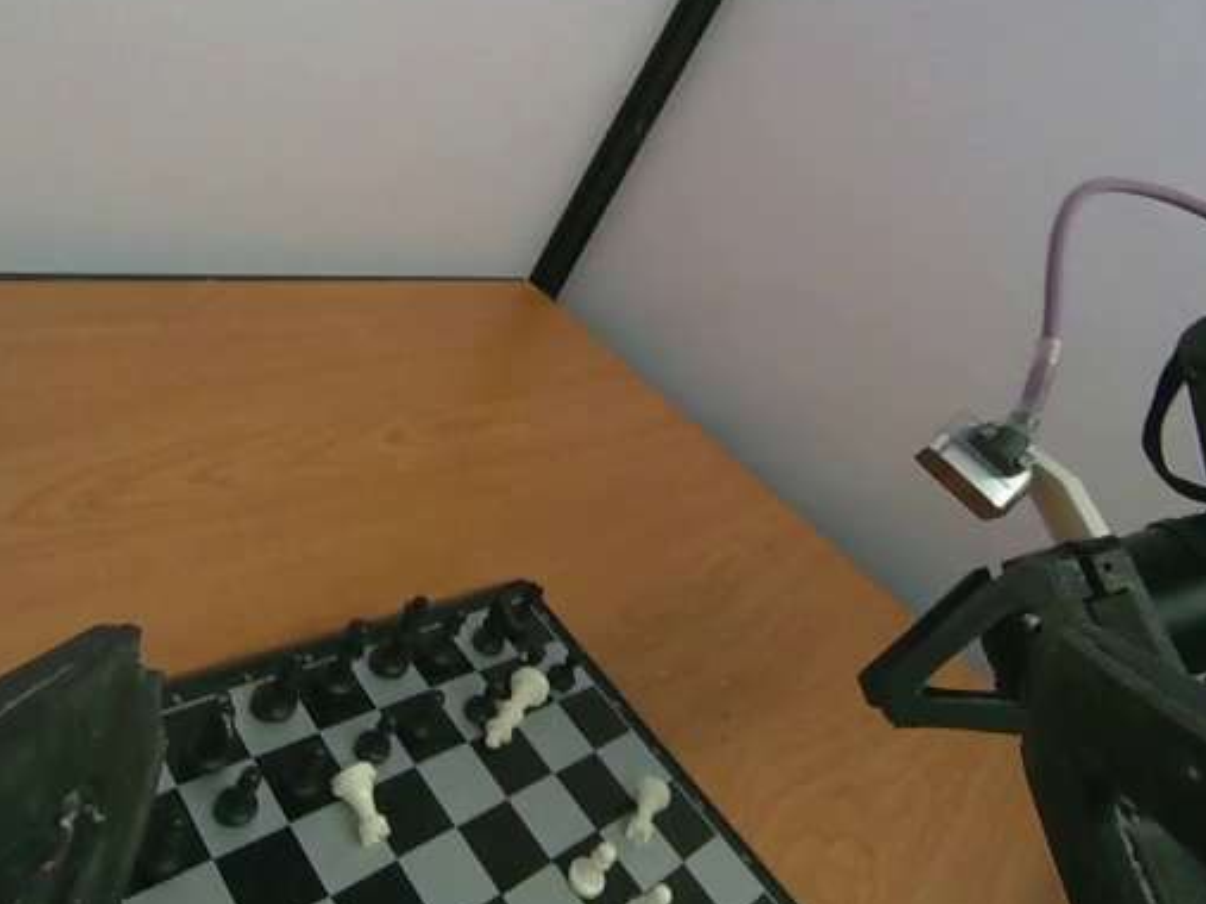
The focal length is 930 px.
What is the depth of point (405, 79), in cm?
75.2
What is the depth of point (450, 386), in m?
0.733
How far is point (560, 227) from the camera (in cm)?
103.6
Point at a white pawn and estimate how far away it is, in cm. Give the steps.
Pixel: (357, 781)
Edges: (347, 767), (382, 837)
Apparent size = √((382 - 347)² + (837 - 767)²) = 78 px
Physical size ≈ 3.0 cm
Distance = focal length · physical size / apparent size = 930 · 3.0 / 78 = 35.8 cm
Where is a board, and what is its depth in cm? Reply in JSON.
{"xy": [488, 824], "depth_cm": 39.7}
